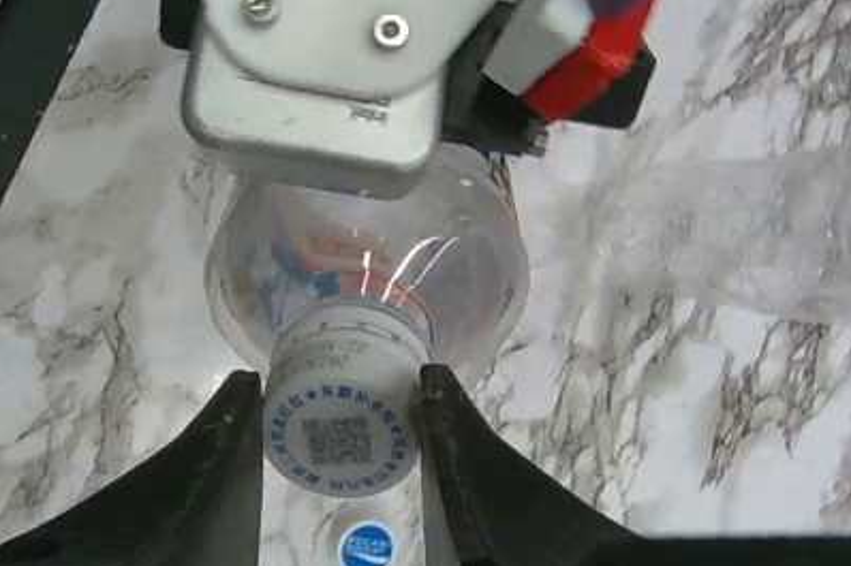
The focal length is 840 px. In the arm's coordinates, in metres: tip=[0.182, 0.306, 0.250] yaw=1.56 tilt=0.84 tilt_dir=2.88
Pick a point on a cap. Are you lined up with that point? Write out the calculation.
Cap: at (347, 362)
Going straight down, the gripper lands at: (345, 386)
Offset right in the image: about -0.002 m
Offset up in the image: about 0.006 m
Image right, in the arm's axes = (cos(yaw), sin(yaw)) = (cos(1.56), sin(1.56)) = (0.011, 1.000)
Image up, in the arm's axes = (-sin(yaw), cos(yaw)) = (-1.000, 0.011)
Move = offset right * image right + offset up * image up = -0.002 * (0.011, 1.000) + 0.006 * (-1.000, 0.011) = (-0.006, -0.002) m
Target = tip + move = (0.182, 0.306) + (-0.006, -0.002) = (0.176, 0.304) m
Distance to move = sqrt((-0.006)^2 + (-0.002)^2) = 0.006 m
Lined up (within 0.02 m)? 0.006 < 0.02, so yes
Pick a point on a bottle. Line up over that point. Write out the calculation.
Bottle: at (837, 233)
Going straight down, the gripper lands at: (345, 386)
Offset right in the image: about 0.181 m
Offset up in the image: about 0.023 m
Image right, in the arm's axes = (cos(yaw), sin(yaw)) = (cos(1.56), sin(1.56)) = (0.011, 1.000)
Image up, in the arm's axes = (-sin(yaw), cos(yaw)) = (-1.000, 0.011)
Move = offset right * image right + offset up * image up = 0.181 * (0.011, 1.000) + 0.023 * (-1.000, 0.011) = (-0.021, 0.181) m
Target = tip + move = (0.182, 0.306) + (-0.021, 0.181) = (0.161, 0.487) m
Distance to move = sqrt((-0.021)^2 + 0.181^2) = 0.182 m
Lined up before moving (within 0.02 m)? 0.182 >= 0.02, so no
